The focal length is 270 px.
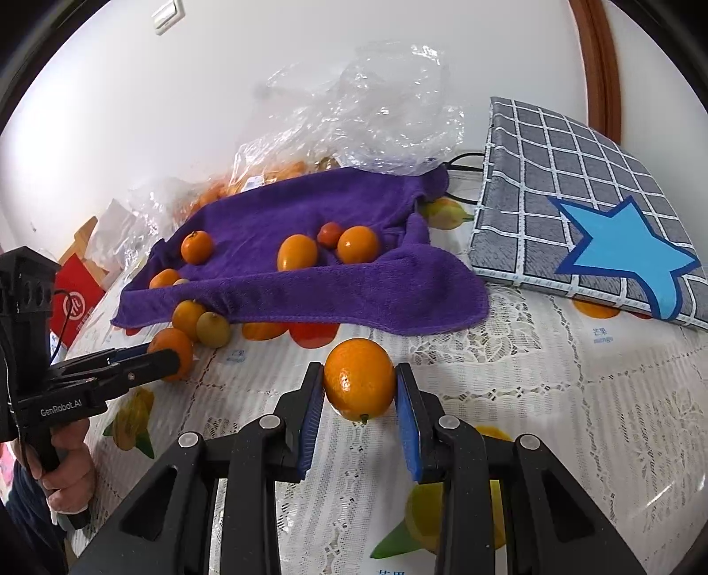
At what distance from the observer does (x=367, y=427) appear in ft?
0.414

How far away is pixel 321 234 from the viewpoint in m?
0.228

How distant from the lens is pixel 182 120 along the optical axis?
42.3cm

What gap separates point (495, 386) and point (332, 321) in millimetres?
109

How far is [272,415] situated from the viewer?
0.262 feet

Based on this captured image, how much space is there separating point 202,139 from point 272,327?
1.796 ft

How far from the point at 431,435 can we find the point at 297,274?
127 mm

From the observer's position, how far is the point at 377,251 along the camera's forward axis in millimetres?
197

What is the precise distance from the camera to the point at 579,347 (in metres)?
0.119

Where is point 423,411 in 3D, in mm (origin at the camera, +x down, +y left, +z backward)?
(37, -22, -85)

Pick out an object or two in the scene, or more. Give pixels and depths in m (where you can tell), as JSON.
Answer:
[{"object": "smaller orange", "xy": [359, 379], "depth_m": 0.104}, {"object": "checked cushion", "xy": [553, 177], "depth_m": 0.205}, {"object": "white wall", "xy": [221, 67]}]

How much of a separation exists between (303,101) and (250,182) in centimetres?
16.9

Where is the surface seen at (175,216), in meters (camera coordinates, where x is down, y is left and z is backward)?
(-0.155, 0.337, -0.401)

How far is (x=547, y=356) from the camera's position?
0.123 meters

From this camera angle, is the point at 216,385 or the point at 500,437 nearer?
the point at 500,437

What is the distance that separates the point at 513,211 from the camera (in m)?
0.199

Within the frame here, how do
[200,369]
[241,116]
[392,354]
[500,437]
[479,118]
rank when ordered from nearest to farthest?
[500,437] → [392,354] → [200,369] → [479,118] → [241,116]

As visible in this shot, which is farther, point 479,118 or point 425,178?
point 479,118
